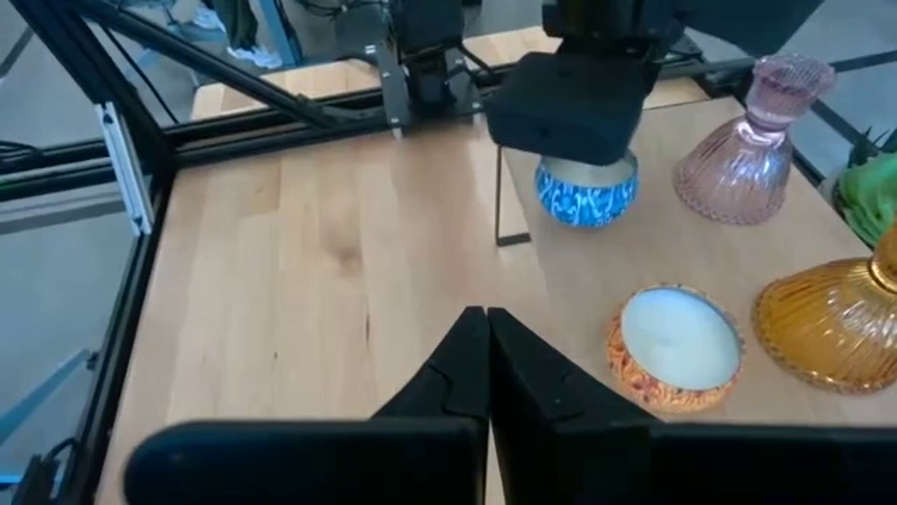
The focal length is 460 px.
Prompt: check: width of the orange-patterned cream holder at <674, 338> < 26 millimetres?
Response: nope

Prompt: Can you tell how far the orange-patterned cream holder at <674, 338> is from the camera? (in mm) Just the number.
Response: 222

